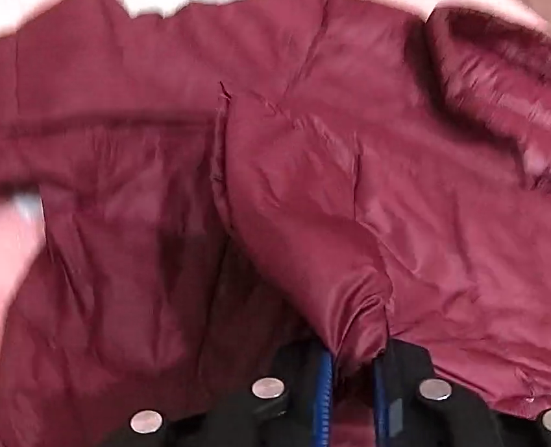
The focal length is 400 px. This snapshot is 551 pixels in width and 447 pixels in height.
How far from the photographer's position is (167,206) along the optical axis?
163mm

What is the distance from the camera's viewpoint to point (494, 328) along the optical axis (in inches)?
6.76

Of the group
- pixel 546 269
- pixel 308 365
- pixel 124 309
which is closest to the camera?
pixel 308 365

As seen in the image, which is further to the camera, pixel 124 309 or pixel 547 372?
pixel 547 372

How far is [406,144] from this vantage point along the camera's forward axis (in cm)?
21.8

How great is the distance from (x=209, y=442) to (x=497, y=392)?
15.2 cm

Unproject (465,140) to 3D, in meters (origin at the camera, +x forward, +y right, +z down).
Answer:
(0.236, 0.123, -0.055)

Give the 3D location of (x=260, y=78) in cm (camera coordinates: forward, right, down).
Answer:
(21.5, -1.0, -8.2)

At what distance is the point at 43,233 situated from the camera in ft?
0.538

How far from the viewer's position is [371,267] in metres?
0.104

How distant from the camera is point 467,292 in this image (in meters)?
0.178

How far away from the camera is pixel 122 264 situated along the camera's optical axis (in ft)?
0.479

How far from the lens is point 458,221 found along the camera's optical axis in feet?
0.646

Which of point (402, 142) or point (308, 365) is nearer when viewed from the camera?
point (308, 365)

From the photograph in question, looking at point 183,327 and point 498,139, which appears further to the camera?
point 498,139

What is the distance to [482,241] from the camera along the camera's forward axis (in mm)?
192

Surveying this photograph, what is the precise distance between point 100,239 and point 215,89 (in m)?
0.097

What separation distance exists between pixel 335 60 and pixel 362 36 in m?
0.035

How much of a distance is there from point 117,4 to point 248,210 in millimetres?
171

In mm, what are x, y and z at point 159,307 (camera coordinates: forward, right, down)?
(146, -45, 32)

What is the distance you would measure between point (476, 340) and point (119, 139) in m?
0.189

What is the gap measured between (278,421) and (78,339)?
9.3 centimetres

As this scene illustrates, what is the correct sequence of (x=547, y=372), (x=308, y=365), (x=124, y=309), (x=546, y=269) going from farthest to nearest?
1. (x=546, y=269)
2. (x=547, y=372)
3. (x=124, y=309)
4. (x=308, y=365)
